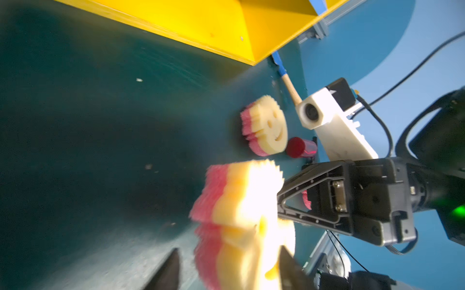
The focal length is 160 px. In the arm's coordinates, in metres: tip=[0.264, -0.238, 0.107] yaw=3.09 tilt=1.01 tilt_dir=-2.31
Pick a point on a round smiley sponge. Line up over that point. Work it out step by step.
Round smiley sponge: pixel (264, 120)
Going straight down, the gripper lands at: (227, 255)
Offset right in the picture ≈ 0.146 m
Offset up in the picture ≈ 0.154 m
Picture right, in the arm's axes = (cos(yaw), sin(yaw)) = (cos(3.09), sin(3.09)) = (-0.999, 0.052)
Picture up, in the arm's axes = (-sin(yaw), cos(yaw)) = (-0.052, -0.999)
Move = offset right * picture right + offset up * picture up = 0.146 * (-0.999, 0.052) + 0.154 * (-0.052, -0.999) = (-0.154, -0.146) m
Target = tip + move = (0.264, -0.238) + (-0.154, -0.146) = (0.110, -0.384) m
Length of the move = sqrt((-0.154)^2 + (-0.146)^2) = 0.212 m
Lined up before moving (within 0.02 m)? 0.212 >= 0.02, so no
